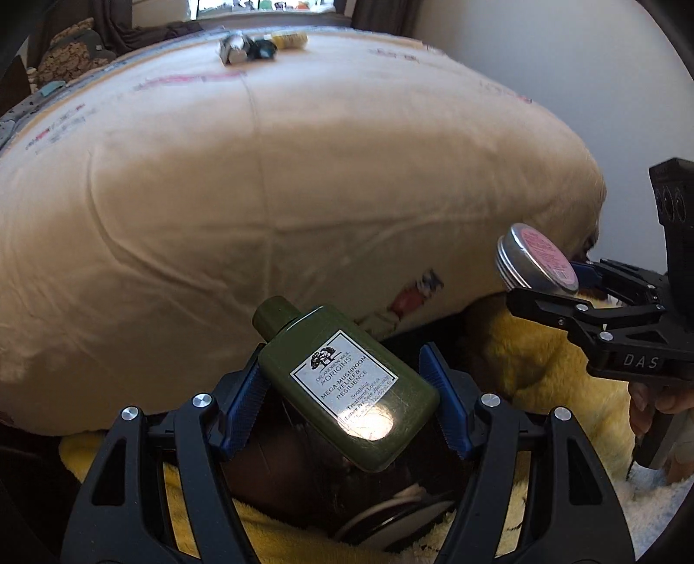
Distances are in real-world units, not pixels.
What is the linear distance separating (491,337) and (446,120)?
0.409 metres

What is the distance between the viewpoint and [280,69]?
0.176m

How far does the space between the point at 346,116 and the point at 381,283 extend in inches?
4.40

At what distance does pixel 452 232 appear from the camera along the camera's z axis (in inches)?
6.98

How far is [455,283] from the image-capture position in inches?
9.69

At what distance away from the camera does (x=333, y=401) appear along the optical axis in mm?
83

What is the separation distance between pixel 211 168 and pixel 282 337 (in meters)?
0.082

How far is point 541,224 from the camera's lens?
0.234m

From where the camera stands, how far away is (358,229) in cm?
14.1

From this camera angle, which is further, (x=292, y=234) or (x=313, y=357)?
(x=292, y=234)

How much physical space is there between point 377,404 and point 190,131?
149 mm

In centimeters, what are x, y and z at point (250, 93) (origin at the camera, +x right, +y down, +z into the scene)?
(-6.0, -11.5, 12.8)

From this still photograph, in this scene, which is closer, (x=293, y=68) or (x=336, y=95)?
(x=336, y=95)

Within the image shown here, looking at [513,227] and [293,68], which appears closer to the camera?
[513,227]

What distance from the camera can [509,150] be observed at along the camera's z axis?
6.97 inches

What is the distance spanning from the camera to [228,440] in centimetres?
6.2

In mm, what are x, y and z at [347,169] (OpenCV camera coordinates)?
(0, -55, 127)

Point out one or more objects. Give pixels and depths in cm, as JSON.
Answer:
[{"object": "green lotion bottle", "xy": [345, 391], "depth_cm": 8.5}]
